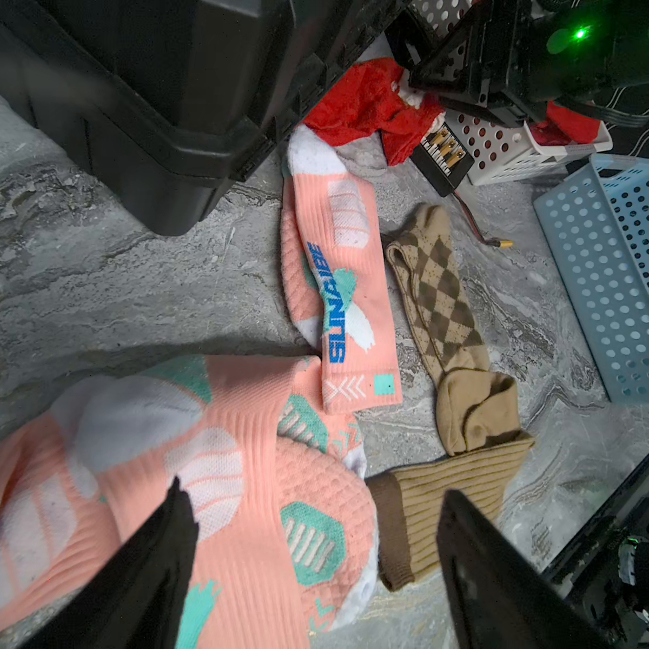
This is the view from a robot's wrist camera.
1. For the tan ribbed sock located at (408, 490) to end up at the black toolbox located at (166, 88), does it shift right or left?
left
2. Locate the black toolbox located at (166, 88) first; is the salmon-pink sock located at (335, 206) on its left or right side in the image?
right
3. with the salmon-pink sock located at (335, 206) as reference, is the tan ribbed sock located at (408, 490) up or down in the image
down
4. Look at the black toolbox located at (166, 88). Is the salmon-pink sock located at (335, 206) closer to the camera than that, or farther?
farther
